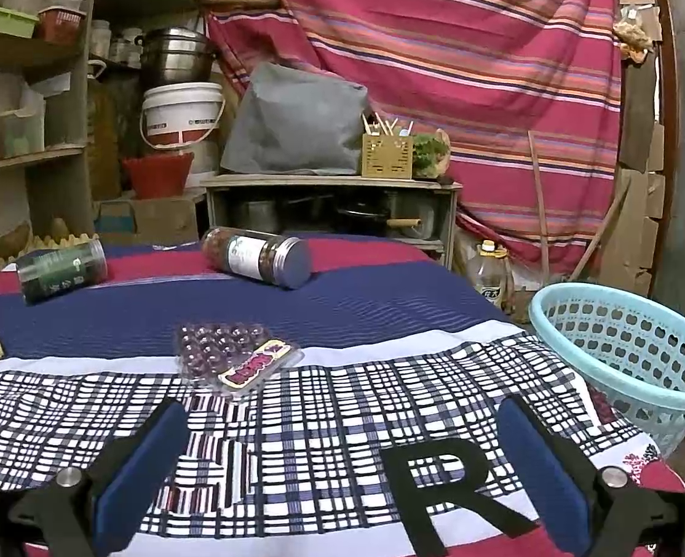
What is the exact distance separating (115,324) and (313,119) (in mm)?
918

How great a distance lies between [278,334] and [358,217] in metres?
0.838

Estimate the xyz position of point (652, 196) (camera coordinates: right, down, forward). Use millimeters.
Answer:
(1486, -406, 1337)

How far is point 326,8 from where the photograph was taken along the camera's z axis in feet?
3.874

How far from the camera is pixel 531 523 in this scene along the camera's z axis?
0.143 metres

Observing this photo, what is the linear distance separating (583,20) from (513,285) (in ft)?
4.387

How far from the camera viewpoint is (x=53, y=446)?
17.5 centimetres

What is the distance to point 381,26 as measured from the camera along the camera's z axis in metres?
1.226

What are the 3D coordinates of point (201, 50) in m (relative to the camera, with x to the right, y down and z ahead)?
(-0.497, -0.811, 1.100)

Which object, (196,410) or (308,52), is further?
(308,52)

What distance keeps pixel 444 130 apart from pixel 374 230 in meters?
0.591

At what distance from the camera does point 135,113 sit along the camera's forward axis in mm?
1153

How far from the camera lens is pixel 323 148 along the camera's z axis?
1103 mm

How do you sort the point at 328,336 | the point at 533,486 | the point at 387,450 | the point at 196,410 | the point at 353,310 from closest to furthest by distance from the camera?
the point at 533,486
the point at 387,450
the point at 196,410
the point at 328,336
the point at 353,310

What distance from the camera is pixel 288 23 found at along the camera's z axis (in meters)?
1.203

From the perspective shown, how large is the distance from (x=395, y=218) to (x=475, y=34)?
34.39 inches

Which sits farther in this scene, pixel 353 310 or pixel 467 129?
pixel 467 129

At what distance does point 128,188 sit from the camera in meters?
1.181

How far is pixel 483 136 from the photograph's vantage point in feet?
4.664

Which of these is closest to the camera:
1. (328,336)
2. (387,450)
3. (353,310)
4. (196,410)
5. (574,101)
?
(387,450)

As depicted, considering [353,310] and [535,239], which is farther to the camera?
[535,239]

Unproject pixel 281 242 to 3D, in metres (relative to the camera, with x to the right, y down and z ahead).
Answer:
(-0.067, -0.041, 0.418)

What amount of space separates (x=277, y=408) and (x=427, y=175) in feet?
3.612
